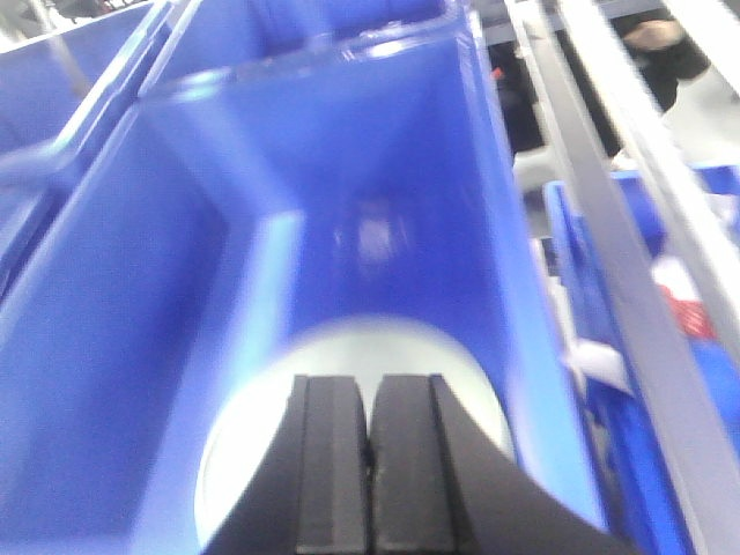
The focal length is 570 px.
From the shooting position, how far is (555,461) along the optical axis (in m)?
0.238

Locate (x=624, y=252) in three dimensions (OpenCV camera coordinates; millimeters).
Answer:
(212, -5, 478)

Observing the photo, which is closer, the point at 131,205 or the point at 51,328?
the point at 51,328

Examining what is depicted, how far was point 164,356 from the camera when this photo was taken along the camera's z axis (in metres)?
0.549

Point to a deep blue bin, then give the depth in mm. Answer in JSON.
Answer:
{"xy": [382, 186], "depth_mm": 657}

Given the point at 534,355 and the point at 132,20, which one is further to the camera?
the point at 132,20

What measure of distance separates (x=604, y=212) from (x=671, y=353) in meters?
0.159

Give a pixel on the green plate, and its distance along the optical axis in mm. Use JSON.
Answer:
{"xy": [387, 347], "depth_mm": 470}

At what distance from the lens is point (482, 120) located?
16.96 inches

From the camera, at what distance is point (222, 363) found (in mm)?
549

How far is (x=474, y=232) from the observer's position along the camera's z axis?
0.569m

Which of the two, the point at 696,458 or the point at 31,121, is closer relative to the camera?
the point at 696,458

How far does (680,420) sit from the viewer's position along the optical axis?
0.372 m

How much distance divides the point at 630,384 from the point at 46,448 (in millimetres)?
420

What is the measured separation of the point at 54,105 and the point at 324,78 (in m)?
0.535

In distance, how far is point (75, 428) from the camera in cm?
43.8

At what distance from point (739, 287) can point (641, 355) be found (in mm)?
109

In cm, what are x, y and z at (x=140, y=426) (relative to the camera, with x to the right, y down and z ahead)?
(-19.8, 14.5, 49.8)

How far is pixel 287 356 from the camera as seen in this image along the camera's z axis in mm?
479
